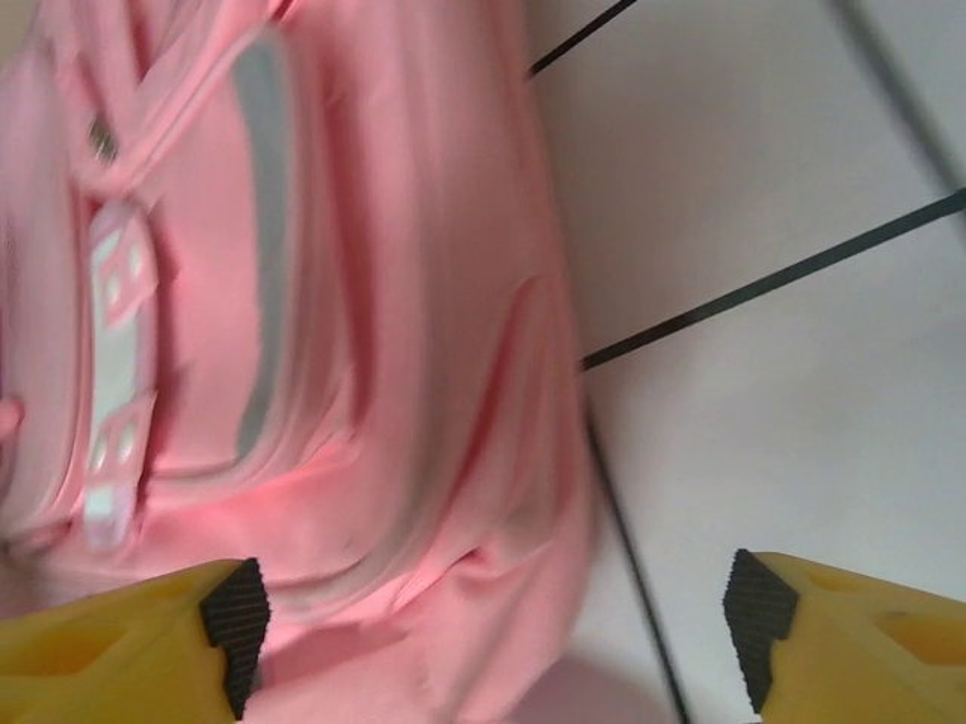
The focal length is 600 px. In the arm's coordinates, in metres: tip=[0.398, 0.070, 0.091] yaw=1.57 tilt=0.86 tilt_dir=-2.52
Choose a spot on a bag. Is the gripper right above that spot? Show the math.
Bag: at (293, 350)
Spot straight below the gripper: (661, 544)
Error right in the picture ≈ -0.049 m
Error up in the picture ≈ 0.045 m
Picture right, in the arm's axes = (cos(yaw), sin(yaw)) = (cos(1.57), sin(1.57)) = (0.001, 1.000)
Picture up, in the arm's axes = (-sin(yaw), cos(yaw)) = (-1.000, 0.001)
Move = error right × picture right + error up × picture up = -0.049 × (0.001, 1.000) + 0.045 × (-1.000, 0.001) = (-0.045, -0.049) m
Target = tip + move = (0.398, 0.070) + (-0.045, -0.049) = (0.353, 0.021) m
Length of the move = √((-0.045)² + (-0.049)²) = 0.067 m
Lined up (within 0.02 m)? 0.067 ≥ 0.02, so no
